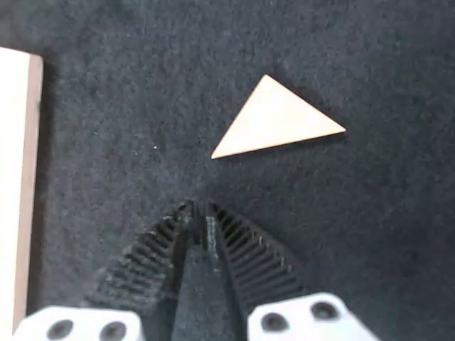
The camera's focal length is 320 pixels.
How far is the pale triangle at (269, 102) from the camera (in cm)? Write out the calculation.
True span ≈ 2.5 cm
Edge pixels: (264, 75), (278, 144)
Apparent span = sqrt((278 - 264)^2 + (144 - 75)^2) = 70 px
Depth = focal length * true span / apparent span = 320 * 2.5 / 70 = 11.4 cm
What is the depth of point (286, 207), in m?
0.127
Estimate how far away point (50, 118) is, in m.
0.122
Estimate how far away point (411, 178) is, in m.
0.125
